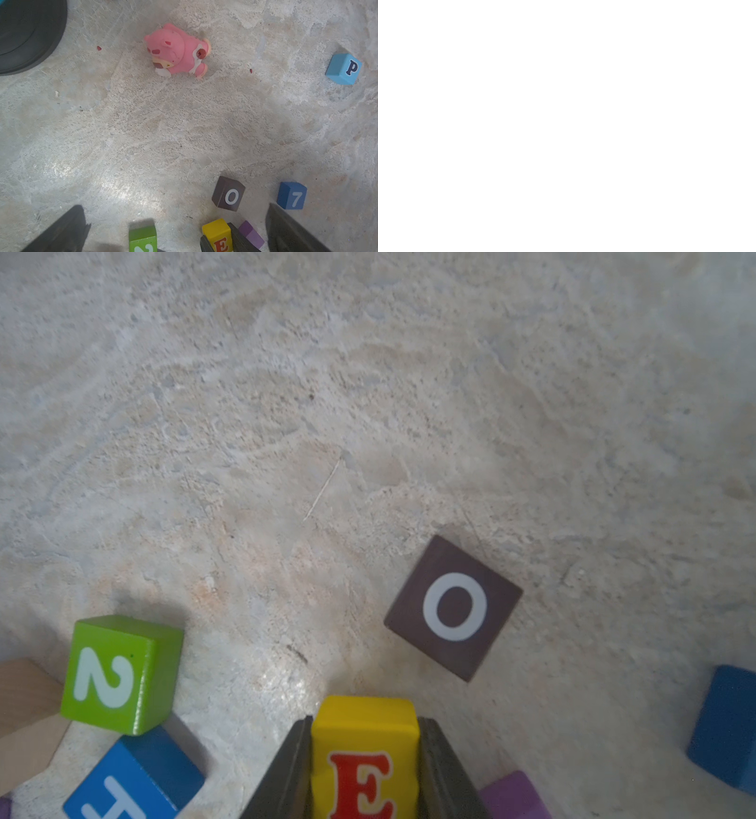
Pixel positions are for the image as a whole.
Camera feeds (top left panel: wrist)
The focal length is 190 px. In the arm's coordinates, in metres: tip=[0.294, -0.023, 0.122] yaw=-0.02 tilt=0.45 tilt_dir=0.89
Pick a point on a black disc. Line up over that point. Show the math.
Black disc: at (0, 35)
Going straight down, the gripper lands at: (147, 141)
Offset right in the image ≈ -0.110 m
Offset up in the image ≈ 0.093 m
Image right, in the arm's axes = (cos(yaw), sin(yaw)) = (cos(-0.02), sin(-0.02)) = (1.000, -0.020)
Image up, in the arm's axes = (-sin(yaw), cos(yaw)) = (0.020, 1.000)
Move = offset right × image right + offset up × image up = -0.110 × (1.000, -0.020) + 0.093 × (0.020, 1.000) = (-0.108, 0.095) m
New position = tip + move = (0.294, -0.023) + (-0.108, 0.095) = (0.186, 0.072) m
Length of the move = √((-0.108)² + 0.095²) = 0.144 m
Lined up before moving (within 0.02 m)? 0.144 ≥ 0.02, so no
